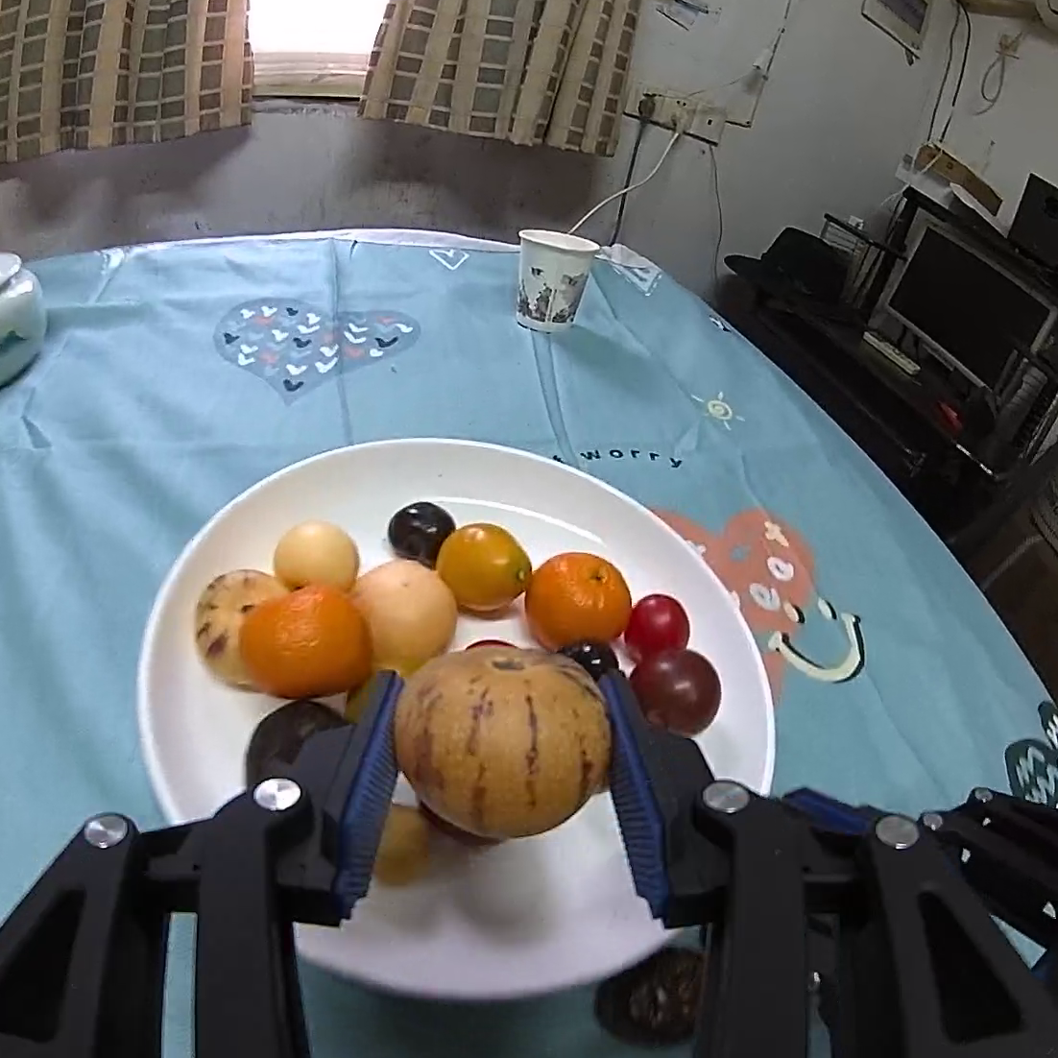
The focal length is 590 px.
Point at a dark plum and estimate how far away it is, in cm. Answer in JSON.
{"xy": [678, 689], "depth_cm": 21.8}
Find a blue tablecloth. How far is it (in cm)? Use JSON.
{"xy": [18, 520], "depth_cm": 24.6}
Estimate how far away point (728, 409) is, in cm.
45.5
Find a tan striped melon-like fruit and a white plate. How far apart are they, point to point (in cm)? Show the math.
Tan striped melon-like fruit: at (501, 741), depth ≈ 9.2 cm
White plate: at (740, 682), depth ≈ 24.2 cm
Gap in the image plane ≈ 11.2 cm
Depth gap = 24.2 - 9.2 = 15.0 cm
Total distance = √(gap in the image plane² + depth gap²) = √(11.2² + 15.0²) = 18.7 cm
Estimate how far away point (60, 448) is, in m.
0.289
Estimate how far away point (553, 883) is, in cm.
18.7
